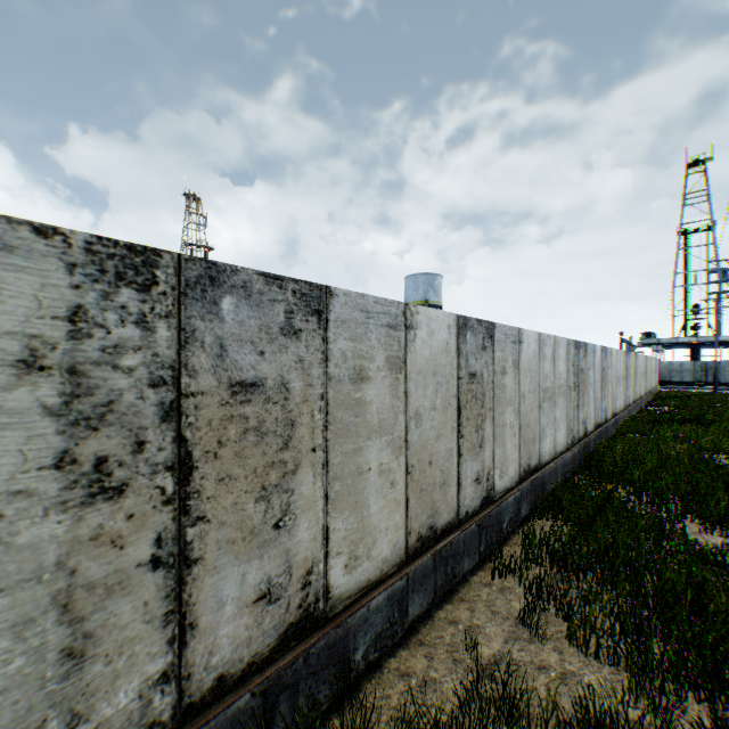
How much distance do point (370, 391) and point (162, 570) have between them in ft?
7.10

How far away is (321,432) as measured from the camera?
10.4 ft

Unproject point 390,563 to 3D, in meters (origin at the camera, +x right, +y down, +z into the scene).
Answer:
(0.27, 2.12, 3.88)

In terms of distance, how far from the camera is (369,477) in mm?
3633

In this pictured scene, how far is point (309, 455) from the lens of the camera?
10.0ft

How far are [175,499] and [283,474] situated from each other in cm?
80

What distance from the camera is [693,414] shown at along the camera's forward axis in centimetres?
2133

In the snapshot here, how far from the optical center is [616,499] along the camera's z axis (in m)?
7.88

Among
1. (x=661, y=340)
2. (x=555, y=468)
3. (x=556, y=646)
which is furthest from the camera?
(x=661, y=340)

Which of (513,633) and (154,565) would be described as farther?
(513,633)

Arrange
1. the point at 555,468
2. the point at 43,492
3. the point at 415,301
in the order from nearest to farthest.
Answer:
the point at 43,492, the point at 555,468, the point at 415,301

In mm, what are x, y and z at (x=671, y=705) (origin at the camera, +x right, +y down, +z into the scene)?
(2559, 2844, 3039)

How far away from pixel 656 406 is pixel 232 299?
1231 inches

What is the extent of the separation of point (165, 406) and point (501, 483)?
5.64 m

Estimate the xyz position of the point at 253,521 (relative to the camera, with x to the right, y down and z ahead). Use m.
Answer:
(-0.81, 1.14, 2.66)

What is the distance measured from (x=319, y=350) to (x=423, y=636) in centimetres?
356

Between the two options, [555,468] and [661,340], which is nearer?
[555,468]

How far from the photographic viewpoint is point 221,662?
2479 mm

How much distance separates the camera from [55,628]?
5.99ft

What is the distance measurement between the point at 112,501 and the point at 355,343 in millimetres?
2191

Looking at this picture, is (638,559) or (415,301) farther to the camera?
(415,301)

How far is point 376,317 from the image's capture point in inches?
146

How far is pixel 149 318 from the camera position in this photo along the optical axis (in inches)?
84.5
